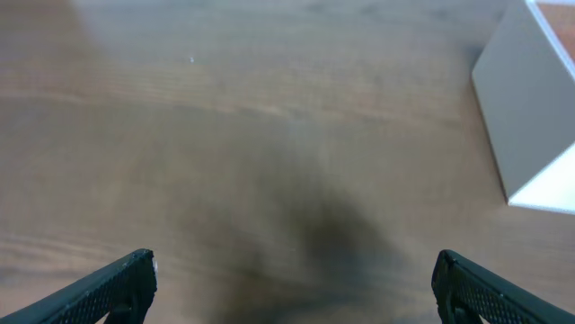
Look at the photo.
Is the surface at <305, 99> more than 10 cm from where the picture was taken? (Y/N)
=> Y
what depth is the surface at <229, 56> at
Answer in cm. Reply in plain English.
=> Measured from the camera, the surface at <229, 56> is 39.5 cm away.
Which lies at the greater depth: the surface at <282, 149> or the surface at <56, 49>? Reply in plain English.
=> Of the surface at <282, 149> and the surface at <56, 49>, the one farther from the camera is the surface at <56, 49>.
Please determine how far apart the surface at <305, 99> and the surface at <242, 257> are. Answer in cm. Reply in plain English.
=> The distance of the surface at <305, 99> from the surface at <242, 257> is about 19.3 cm.
Camera distance of the surface at <232, 206>? Answer in cm. Reply in plain English.
=> The photo places the surface at <232, 206> at a depth of 25.7 cm.
Work out how far the surface at <87, 151> is from the surface at <229, 56>. Answer in cm. Reply in plain English.
=> distance from the surface at <87, 151> to the surface at <229, 56> is roughly 20.8 cm
From the camera's viewpoint, is the surface at <242, 257> closer in than the surface at <87, 151>? (Y/N)
=> Y
